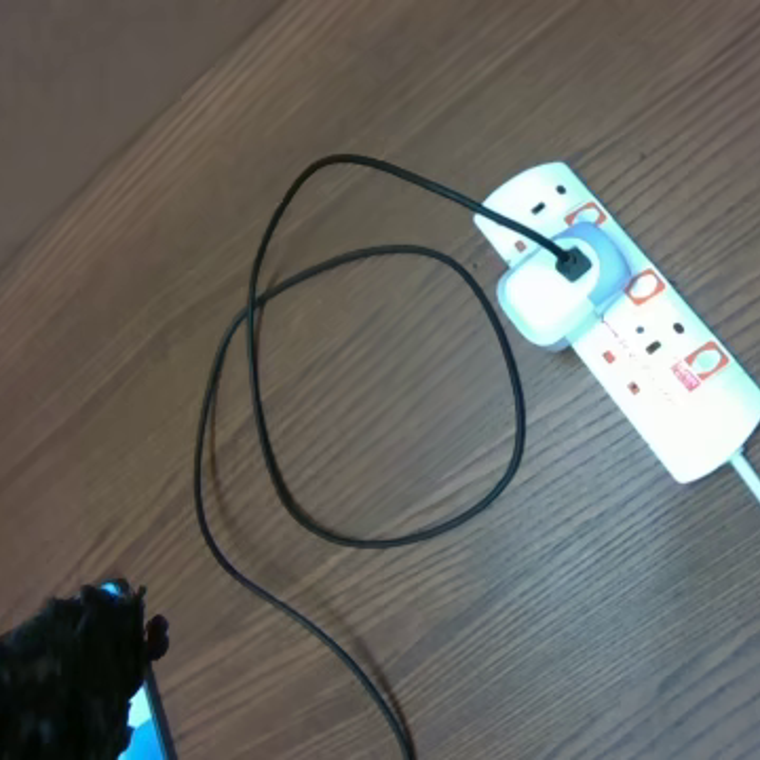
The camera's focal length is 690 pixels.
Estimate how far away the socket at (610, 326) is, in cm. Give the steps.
Real size ~ 6.6 cm
Opposite edges: (577, 352), (669, 280)
Size in pixels = sqrt((669 - 577)**2 + (352 - 280)**2) = 117 px
Distance = focal length * real size / size in pixels = 690 * 6.6 / 117 = 38.9 cm
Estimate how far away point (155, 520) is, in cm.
50.0
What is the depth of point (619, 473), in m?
0.402
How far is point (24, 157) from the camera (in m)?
0.517
